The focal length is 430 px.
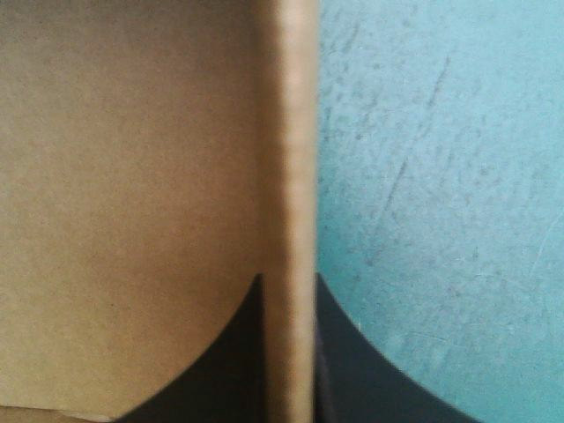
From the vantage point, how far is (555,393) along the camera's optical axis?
0.206 metres

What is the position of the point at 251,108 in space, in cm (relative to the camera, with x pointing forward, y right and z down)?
(14.1, -1.0, -2.7)

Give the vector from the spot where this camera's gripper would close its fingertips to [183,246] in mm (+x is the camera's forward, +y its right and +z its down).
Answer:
(32, -36, -13)

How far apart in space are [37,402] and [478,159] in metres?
0.221

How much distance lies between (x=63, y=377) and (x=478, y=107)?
0.712ft

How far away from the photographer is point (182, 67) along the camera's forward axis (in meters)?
0.136

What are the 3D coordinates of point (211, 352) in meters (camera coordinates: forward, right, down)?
(0.079, -0.013, 0.029)

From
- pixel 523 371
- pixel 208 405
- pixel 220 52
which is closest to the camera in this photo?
pixel 208 405

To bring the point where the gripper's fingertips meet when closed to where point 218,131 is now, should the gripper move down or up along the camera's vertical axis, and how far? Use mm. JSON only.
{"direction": "up", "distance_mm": 52}

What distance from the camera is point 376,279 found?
0.695 feet

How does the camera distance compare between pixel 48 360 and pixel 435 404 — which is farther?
pixel 48 360

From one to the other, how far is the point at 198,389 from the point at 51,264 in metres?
0.115

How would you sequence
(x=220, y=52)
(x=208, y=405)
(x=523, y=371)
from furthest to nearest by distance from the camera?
1. (x=523, y=371)
2. (x=220, y=52)
3. (x=208, y=405)

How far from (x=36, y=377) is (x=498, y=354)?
202mm

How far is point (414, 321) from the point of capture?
8.28 inches

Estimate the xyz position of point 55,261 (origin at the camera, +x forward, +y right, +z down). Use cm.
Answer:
(15.7, -8.1, 2.5)

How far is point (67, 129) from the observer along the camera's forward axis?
14.3 centimetres

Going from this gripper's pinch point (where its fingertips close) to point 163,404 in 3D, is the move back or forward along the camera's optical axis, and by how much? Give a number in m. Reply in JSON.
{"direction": "back", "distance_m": 0.060}

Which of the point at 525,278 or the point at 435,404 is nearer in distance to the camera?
the point at 435,404

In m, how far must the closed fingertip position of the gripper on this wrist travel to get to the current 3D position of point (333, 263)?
0.094

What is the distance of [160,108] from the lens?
5.52 inches

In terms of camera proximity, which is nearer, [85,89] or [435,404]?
[435,404]

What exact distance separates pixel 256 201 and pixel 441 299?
0.115 metres

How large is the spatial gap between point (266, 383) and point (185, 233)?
0.289ft

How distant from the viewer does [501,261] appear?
0.209 m

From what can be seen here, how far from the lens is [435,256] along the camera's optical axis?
0.691 feet

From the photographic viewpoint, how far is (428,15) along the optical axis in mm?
214
